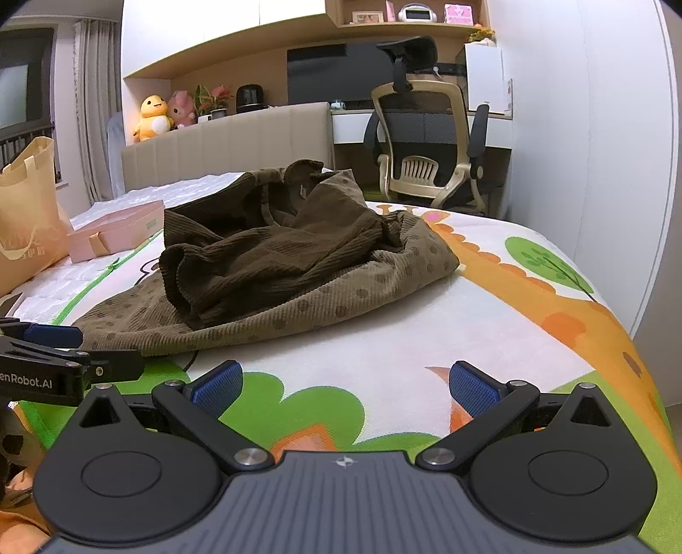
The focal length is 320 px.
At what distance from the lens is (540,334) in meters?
0.23

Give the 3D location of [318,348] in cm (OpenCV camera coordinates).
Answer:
(-2.1, 4.2, 23.8)

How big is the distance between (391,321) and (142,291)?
254 mm

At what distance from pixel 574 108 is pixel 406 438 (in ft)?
3.52

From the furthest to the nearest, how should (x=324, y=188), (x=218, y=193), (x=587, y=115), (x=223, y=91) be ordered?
(x=223, y=91) → (x=587, y=115) → (x=324, y=188) → (x=218, y=193)

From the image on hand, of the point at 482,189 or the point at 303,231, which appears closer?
the point at 303,231

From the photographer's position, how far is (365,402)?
18.9cm

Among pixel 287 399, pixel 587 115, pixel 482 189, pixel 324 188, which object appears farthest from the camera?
pixel 482 189

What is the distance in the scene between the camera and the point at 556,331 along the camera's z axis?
0.23 m

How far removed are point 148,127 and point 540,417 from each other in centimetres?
241.4

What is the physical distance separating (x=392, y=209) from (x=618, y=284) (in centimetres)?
60.7

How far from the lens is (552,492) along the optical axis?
41 mm

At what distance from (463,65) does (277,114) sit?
1048 mm

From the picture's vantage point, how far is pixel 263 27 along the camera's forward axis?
1271mm

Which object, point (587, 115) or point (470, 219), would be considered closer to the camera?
point (470, 219)

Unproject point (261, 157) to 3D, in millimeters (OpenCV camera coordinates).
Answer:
(-434, -685, 1504)

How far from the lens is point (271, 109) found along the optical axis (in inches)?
55.72

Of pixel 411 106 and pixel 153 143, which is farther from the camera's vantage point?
pixel 153 143

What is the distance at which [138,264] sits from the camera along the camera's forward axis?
0.40 m

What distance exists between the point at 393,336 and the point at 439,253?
109 millimetres

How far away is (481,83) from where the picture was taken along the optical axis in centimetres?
130.3

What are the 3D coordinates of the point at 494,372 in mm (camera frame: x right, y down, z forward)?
(101, 55, 200)

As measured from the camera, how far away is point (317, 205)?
426 millimetres
